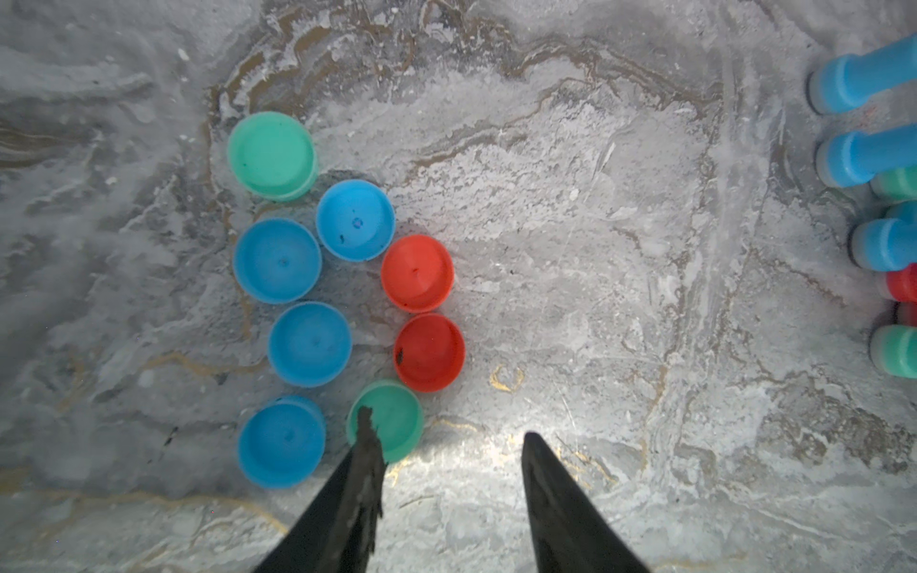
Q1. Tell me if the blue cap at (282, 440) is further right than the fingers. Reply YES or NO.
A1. NO

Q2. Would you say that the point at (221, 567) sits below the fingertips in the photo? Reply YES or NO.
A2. YES.

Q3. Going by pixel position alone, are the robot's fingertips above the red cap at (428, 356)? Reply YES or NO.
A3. NO.

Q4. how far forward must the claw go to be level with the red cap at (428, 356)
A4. The red cap at (428, 356): 1.2 inches.

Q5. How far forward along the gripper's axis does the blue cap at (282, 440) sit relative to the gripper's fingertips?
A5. Around 0.4 inches forward.

